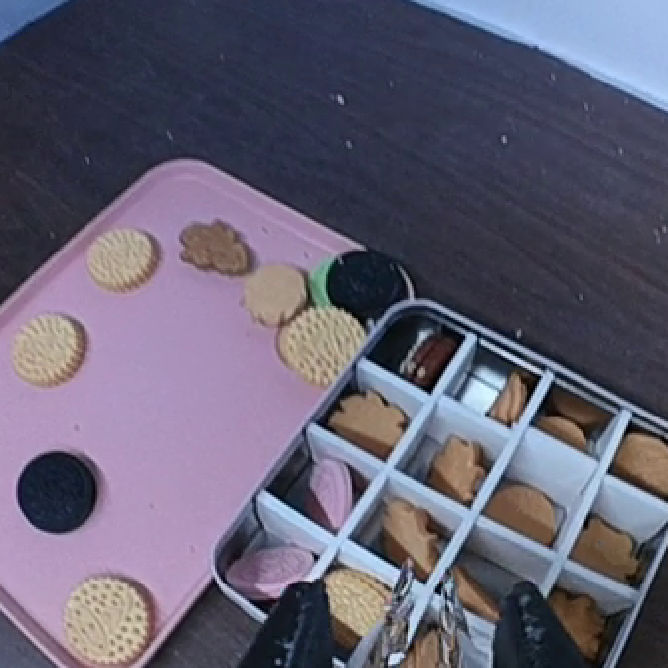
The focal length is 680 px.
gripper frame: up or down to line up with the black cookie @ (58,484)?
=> Down
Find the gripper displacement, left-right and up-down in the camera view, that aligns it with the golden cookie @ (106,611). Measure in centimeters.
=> 14.8 centimetres left; 18.9 centimetres down
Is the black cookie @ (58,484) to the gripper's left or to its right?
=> Left
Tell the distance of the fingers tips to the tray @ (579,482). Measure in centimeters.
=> Around 25.1 centimetres
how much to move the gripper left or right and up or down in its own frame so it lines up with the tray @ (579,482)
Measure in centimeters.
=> 8.7 centimetres right; 14.8 centimetres down
